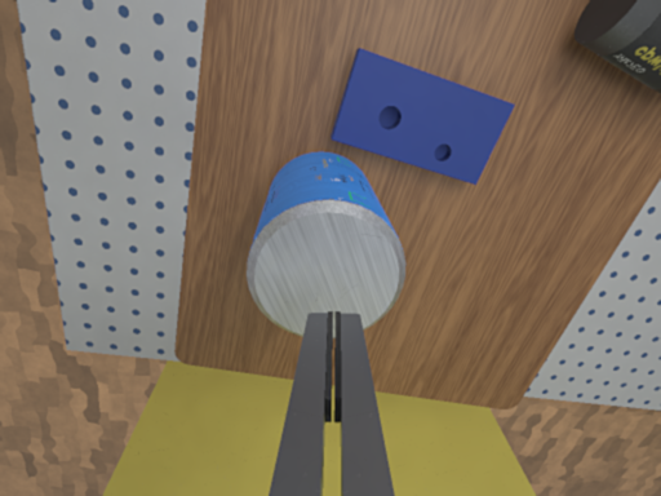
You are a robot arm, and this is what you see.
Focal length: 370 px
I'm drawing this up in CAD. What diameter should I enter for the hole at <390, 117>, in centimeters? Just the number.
1.4
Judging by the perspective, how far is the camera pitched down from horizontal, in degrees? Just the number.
64
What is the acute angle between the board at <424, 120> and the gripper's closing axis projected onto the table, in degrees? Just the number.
17
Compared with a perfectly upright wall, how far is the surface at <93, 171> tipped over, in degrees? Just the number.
90
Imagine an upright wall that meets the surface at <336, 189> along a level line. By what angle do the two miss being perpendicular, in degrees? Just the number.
90
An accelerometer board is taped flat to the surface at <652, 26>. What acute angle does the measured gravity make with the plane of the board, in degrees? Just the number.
73
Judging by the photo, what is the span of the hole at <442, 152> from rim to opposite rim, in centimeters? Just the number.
1.1
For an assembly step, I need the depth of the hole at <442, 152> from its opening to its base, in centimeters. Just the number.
0.8
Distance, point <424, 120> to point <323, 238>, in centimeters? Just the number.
12.3
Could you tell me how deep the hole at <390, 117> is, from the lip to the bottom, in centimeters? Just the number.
1.1
